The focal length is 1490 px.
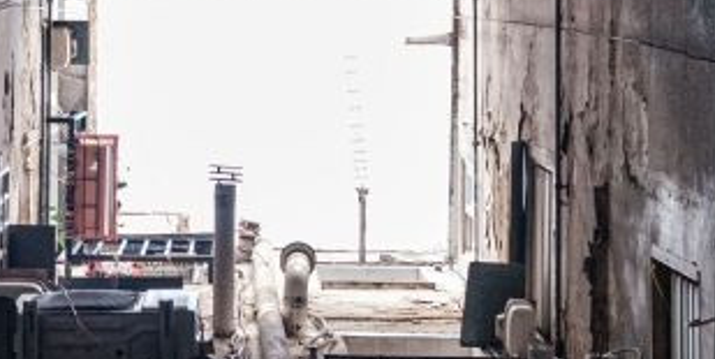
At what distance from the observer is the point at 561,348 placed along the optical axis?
1420 centimetres

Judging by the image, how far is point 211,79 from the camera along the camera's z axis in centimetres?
4304

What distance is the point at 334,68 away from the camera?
1722 inches

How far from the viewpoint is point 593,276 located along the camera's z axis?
12.9 meters

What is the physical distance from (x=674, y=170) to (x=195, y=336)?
12.8 ft

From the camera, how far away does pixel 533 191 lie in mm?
16213

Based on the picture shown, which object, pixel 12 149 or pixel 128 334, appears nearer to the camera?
pixel 128 334

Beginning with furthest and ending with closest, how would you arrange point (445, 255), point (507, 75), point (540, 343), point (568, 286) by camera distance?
point (445, 255), point (507, 75), point (568, 286), point (540, 343)

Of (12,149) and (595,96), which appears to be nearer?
(595,96)

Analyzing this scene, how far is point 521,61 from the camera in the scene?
1643cm

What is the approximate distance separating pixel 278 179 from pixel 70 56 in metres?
23.1

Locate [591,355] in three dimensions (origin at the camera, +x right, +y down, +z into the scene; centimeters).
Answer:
(193, 147, 1277)

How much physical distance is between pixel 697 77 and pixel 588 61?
302 cm

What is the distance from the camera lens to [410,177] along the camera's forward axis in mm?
41891

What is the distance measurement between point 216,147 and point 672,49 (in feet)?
108

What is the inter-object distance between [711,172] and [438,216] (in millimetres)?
29905

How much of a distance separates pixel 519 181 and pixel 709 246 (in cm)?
651

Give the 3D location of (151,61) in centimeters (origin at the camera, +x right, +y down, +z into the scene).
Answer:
(-590, -340, 4255)

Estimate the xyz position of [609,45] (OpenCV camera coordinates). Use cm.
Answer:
(202, -109, 1244)

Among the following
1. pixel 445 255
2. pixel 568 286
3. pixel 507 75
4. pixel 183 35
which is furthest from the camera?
pixel 183 35

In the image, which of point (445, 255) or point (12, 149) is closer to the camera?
point (12, 149)

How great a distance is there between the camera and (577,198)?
44.6ft

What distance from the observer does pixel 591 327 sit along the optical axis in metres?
12.9
